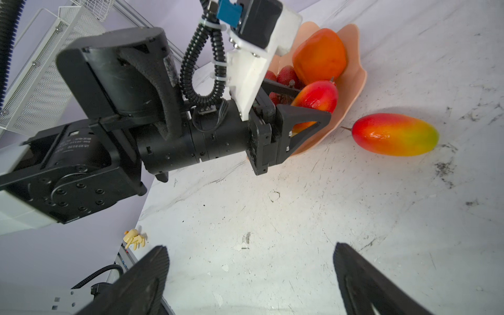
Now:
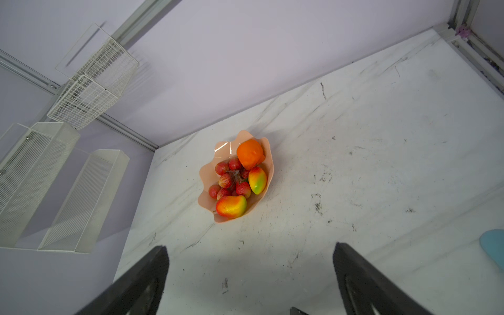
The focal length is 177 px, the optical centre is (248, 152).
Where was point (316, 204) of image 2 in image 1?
[441, 164]
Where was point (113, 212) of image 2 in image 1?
hidden
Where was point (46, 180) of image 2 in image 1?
hidden
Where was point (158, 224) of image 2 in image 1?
hidden
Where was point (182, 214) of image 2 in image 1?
hidden
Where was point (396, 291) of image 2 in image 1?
on the gripper
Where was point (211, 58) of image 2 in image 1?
out of view
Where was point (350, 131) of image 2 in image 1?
out of view
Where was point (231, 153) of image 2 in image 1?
[282, 67]
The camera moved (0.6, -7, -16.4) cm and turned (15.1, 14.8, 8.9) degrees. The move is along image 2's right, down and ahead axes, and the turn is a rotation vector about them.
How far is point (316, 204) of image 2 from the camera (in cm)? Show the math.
In image 1: (441, 164)
Lens distortion: small
Without the rotation = (441, 164) rotated by (-15.1, -14.8, -8.9) degrees = (368, 183)
Disparity in x = 368 - 316 = 52 px
Pixels from centre = 368 - 248 = 120 px
Depth = (focal length * move right - pixels from centre * move ahead) / disparity = (177 * 0.6 - 120 * (-16.4)) / 52 = (106.2 - (-1968)) / 52 = 2074.2 / 52 = 39.9 cm
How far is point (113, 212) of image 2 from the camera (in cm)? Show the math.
In image 1: hidden, so can't triangulate
Depth: about 74.4 cm
